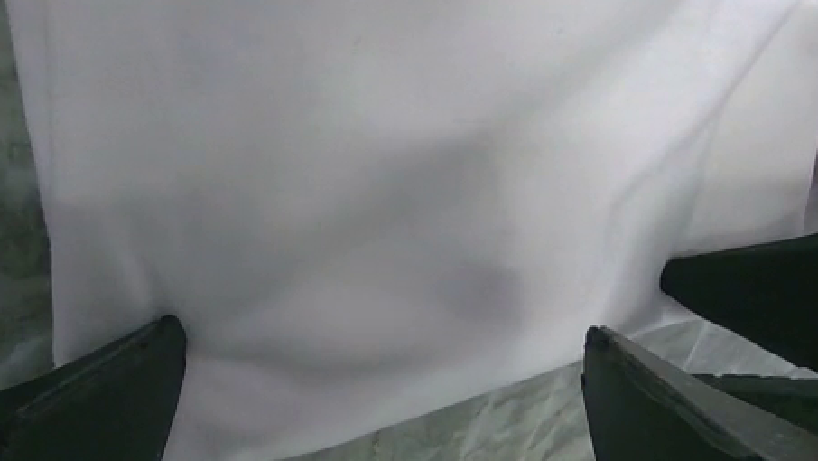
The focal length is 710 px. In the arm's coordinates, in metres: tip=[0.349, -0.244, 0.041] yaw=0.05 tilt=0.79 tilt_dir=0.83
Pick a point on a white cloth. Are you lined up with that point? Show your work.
White cloth: pixel (390, 93)
Where the gripper would land if lowered straight down: (330, 306)
Gap right in the image: about 0.015 m
Gap up in the image: about 0.047 m
Image right, in the arm's axes = (cos(yaw), sin(yaw)) = (cos(0.05), sin(0.05)) = (0.999, 0.050)
Image up, in the arm's axes = (-sin(yaw), cos(yaw)) = (-0.050, 0.999)
Move = gap right * image right + gap up * image up = 0.015 * (0.999, 0.050) + 0.047 * (-0.050, 0.999) = (0.013, 0.048) m
Goal = tip + move = (0.349, -0.244) + (0.013, 0.048) = (0.362, -0.196) m
Length of the move = sqrt(0.013^2 + 0.048^2) = 0.050 m
Lined up (within 0.02 m)? 0.050 >= 0.02, so no
